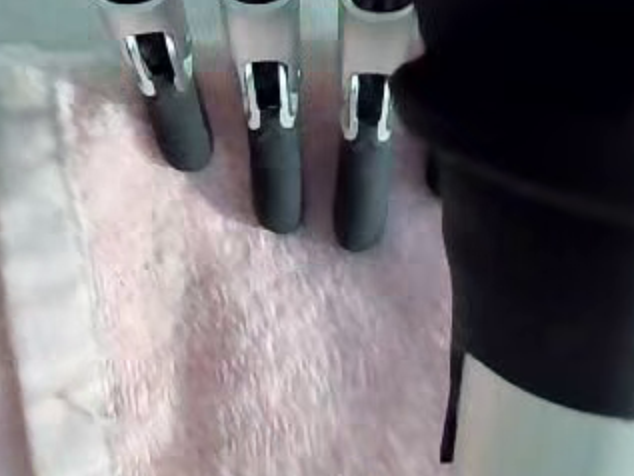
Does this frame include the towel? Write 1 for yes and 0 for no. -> 1
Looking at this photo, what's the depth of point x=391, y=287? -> approximately 137 millimetres
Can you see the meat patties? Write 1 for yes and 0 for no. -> 0
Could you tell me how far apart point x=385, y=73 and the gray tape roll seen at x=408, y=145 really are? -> not visible
